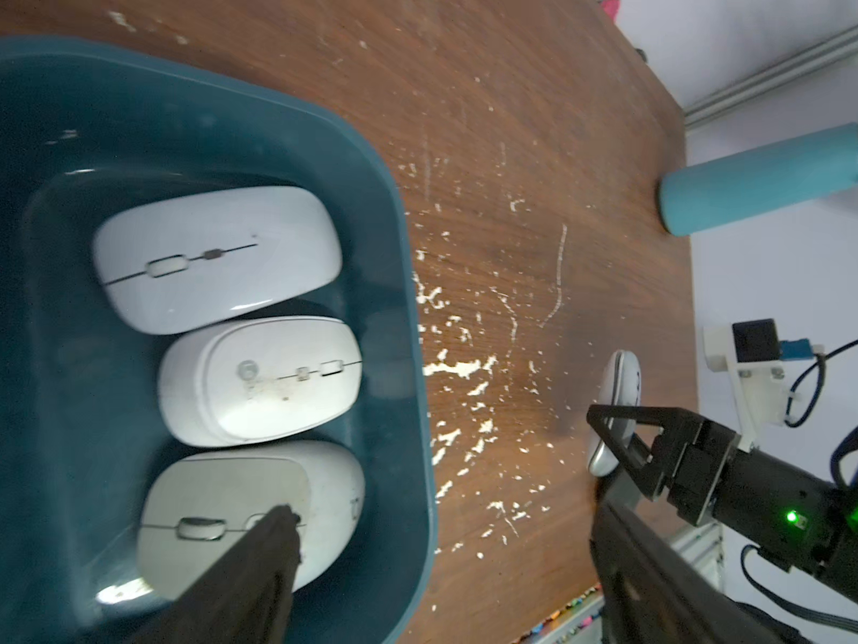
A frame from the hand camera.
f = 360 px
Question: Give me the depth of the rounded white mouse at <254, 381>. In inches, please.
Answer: Close to 6.7 inches.

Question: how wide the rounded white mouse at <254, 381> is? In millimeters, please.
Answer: Roughly 55 millimeters.

